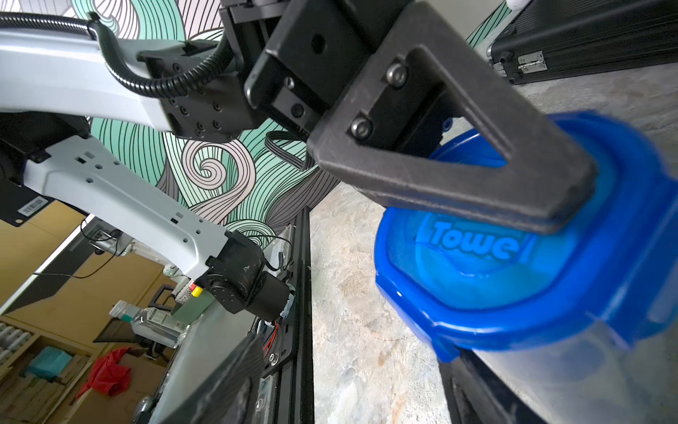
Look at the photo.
Seen from the camera, point 291,44 lies at a depth of 87 millimetres.
The estimated depth of point 279,208 from the camera is 681 millimetres.
Point 398,180 appears at a camera distance of 80 millimetres.
Going straight from point 453,40 to point 487,33 covers 683 millimetres.
The distance from the camera to point 453,40 is 77 millimetres.
